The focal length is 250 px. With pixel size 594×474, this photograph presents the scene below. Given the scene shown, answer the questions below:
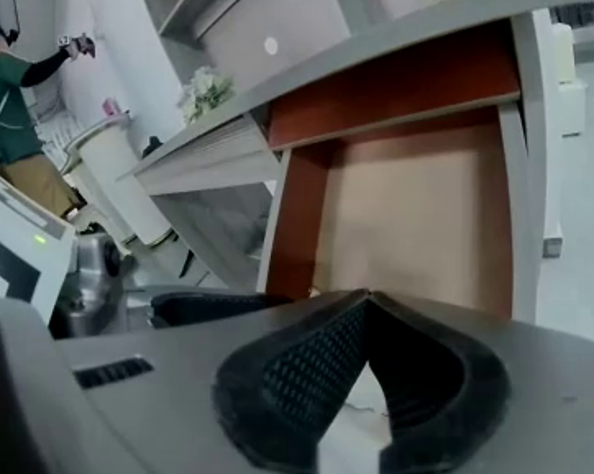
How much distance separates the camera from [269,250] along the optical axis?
218 mm

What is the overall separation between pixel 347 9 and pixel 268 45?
27.6 cm

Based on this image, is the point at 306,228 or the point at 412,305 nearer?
the point at 412,305

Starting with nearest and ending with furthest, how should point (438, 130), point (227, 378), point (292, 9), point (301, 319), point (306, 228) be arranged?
point (227, 378), point (301, 319), point (438, 130), point (306, 228), point (292, 9)

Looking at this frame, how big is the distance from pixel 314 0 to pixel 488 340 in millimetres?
617

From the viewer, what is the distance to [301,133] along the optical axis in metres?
0.197

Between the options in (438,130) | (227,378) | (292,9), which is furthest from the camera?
(292,9)

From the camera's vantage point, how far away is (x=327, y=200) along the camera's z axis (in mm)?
243

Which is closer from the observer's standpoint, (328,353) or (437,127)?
(328,353)

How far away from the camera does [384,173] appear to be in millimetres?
197

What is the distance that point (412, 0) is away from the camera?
0.282m

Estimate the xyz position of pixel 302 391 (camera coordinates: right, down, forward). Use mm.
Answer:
(0, 51, 81)

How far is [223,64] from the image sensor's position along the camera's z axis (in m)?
0.658

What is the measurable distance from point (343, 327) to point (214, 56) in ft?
2.791

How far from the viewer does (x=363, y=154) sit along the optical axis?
0.216 metres

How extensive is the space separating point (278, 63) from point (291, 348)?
2.213 feet

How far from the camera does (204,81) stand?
1.320 ft

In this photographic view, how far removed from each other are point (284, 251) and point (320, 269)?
0.041m

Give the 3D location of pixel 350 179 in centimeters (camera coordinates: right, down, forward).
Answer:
(4.9, -5.3, 22.5)

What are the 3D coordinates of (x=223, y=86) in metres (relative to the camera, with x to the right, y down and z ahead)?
(-0.155, -0.276, 0.428)

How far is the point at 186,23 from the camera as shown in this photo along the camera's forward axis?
0.562 meters

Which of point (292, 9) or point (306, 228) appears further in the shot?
point (292, 9)

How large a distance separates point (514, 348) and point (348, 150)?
21.2 centimetres
